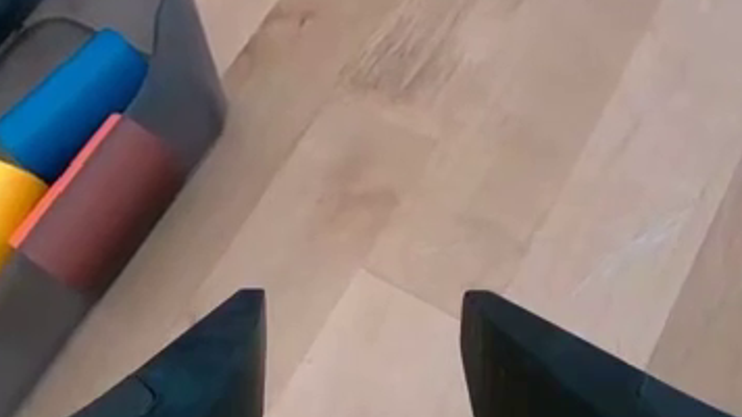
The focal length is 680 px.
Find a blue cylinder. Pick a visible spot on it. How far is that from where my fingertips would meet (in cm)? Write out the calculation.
Where the fingertips would meet: pixel (362, 331), depth ≈ 11.0 cm
Blue cylinder: pixel (88, 90), depth ≈ 25.6 cm
Forward = object depth − fingertip depth = 25.6 − 11.0 = 14.6 cm
Right of the fingertips ≈ -9.0 cm
Down from the fingertips ≈ -6.6 cm
Distance = √(forward² + right² + down²) = √(14.6² + (-9.0)² + (-6.6)²) = 18.4 cm
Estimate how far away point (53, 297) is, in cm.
23.0
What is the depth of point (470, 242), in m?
0.23
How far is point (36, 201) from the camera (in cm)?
25.0
